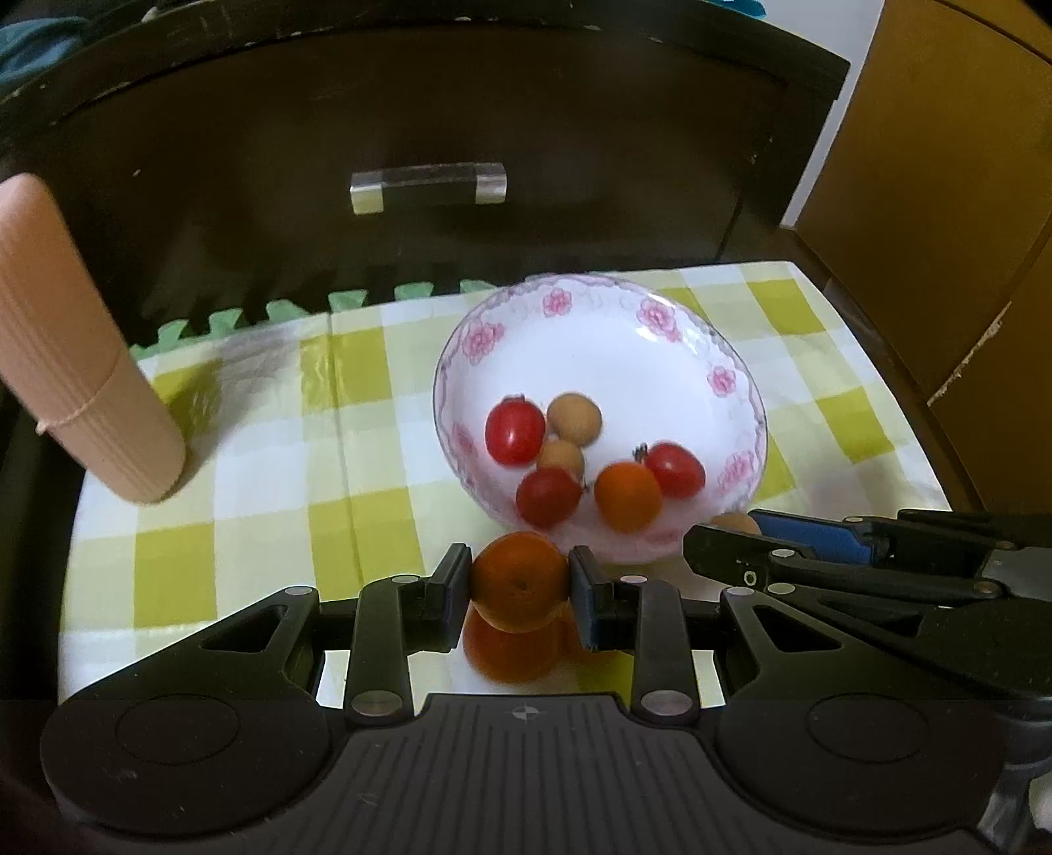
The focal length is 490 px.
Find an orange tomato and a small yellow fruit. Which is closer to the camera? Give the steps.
Orange tomato: pixel (626, 488), depth ≈ 22.4 cm
Small yellow fruit: pixel (575, 417), depth ≈ 24.8 cm
Depths: 22.4 < 24.8
Answer: orange tomato
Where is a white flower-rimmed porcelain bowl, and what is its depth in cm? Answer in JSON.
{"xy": [663, 378], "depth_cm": 29.3}
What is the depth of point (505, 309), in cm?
28.2
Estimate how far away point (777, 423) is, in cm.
29.4
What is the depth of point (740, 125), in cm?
25.3
